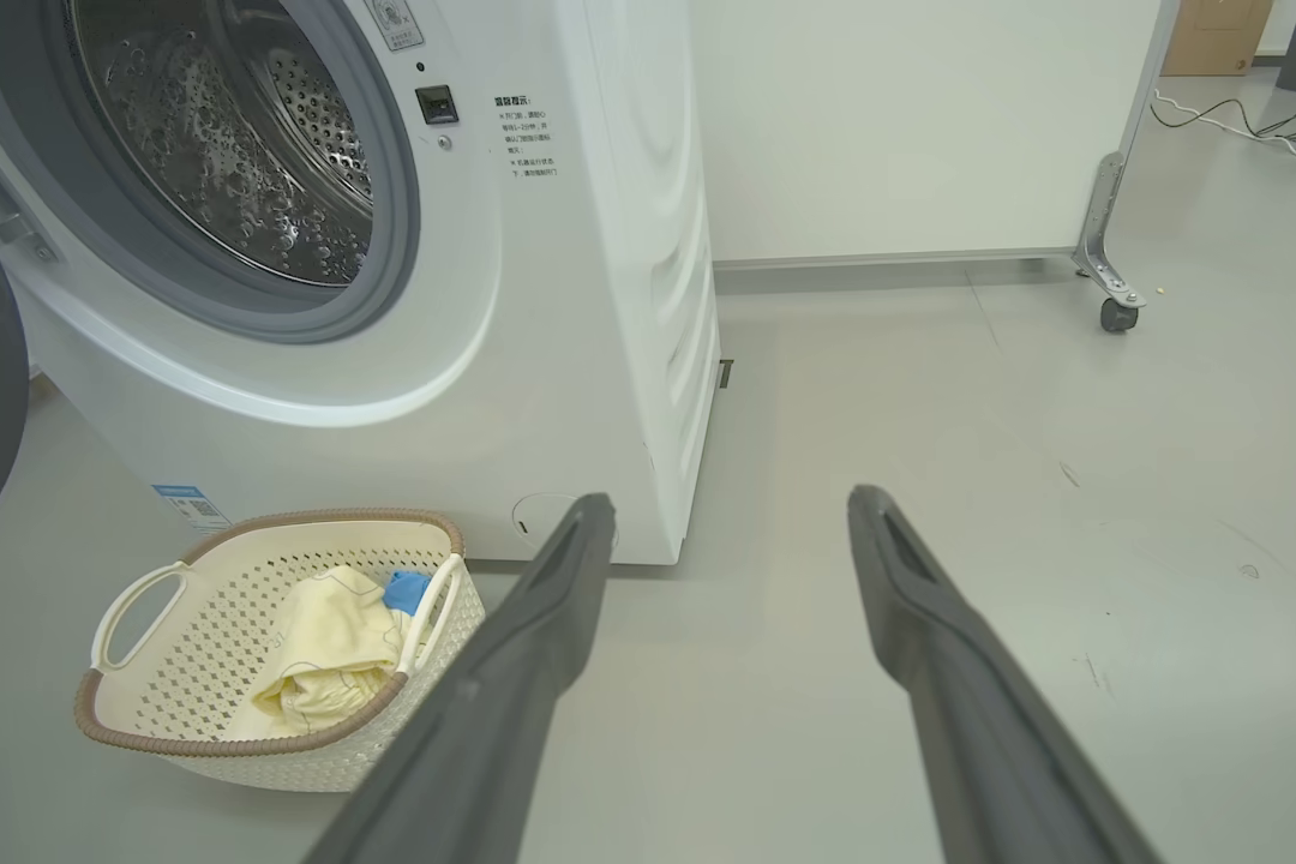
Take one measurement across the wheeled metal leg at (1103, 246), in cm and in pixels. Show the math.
True span ≈ 24.9 cm
Endpoints: (1095, 183), (1116, 332)
Span in the image = √((1116 − 1095)² + (332 − 183)²) = 150 px
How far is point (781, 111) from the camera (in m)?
0.897
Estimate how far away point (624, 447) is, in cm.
51.1
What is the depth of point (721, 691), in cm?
53.7
